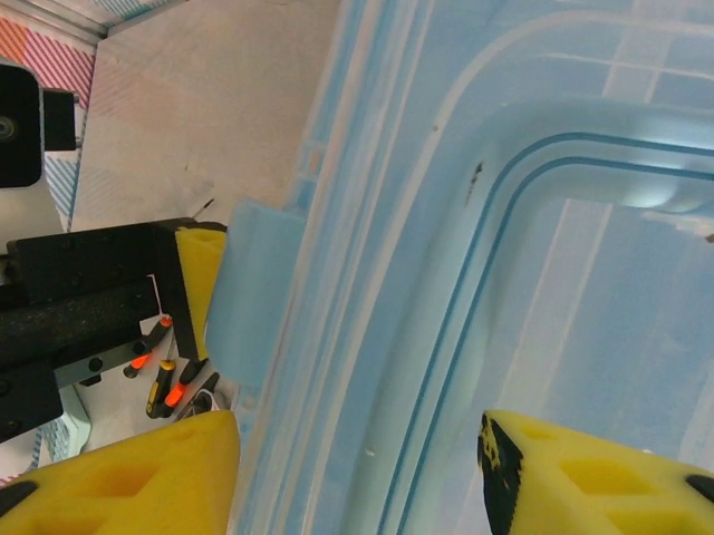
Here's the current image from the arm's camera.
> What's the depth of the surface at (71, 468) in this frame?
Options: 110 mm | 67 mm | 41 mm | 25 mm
67 mm
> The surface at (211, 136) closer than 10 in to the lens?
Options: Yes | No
No
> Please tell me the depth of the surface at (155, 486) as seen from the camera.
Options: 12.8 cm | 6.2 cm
6.2 cm
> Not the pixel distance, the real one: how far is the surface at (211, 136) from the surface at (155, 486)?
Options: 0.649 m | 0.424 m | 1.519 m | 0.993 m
0.424 m
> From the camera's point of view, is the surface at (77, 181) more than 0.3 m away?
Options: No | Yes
Yes
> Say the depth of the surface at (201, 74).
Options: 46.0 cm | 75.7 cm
46.0 cm
